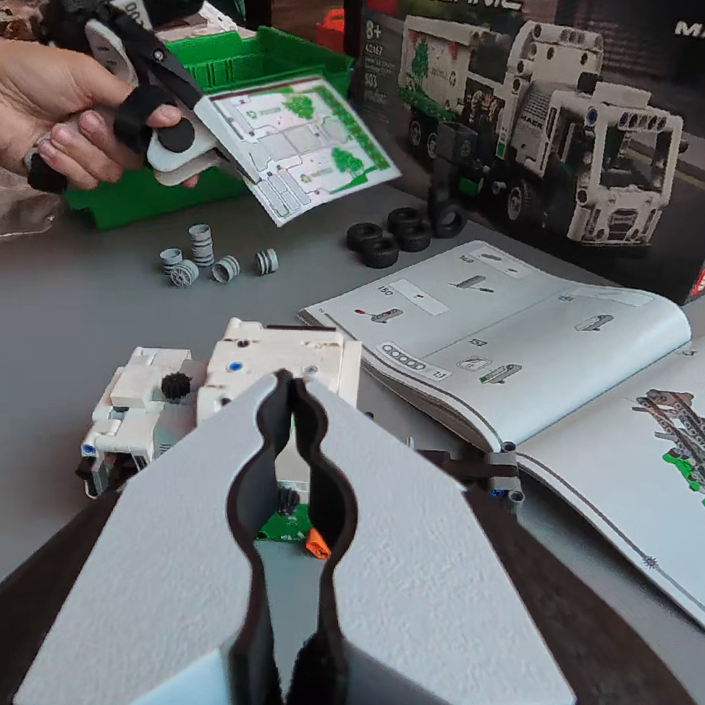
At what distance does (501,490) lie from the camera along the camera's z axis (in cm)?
27.8

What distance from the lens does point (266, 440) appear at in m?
0.106

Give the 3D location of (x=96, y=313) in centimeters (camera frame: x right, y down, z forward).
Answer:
(-20.0, -2.6, 44.2)

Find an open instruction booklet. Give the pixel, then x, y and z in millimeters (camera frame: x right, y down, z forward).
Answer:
(582, 424), at (122, 43, 328)

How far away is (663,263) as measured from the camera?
17.40 inches

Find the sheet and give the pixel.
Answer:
(304, 146)

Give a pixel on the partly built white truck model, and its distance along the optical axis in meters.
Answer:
(176, 402), 0.264 meters

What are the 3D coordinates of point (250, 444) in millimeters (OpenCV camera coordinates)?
(-20, 18, 104)

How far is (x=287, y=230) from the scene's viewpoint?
1.814ft

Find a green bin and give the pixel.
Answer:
(250, 71)

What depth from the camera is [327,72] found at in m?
0.594

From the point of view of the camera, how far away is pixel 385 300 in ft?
1.468

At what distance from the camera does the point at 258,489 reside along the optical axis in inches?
3.87

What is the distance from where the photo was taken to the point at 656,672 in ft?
0.218
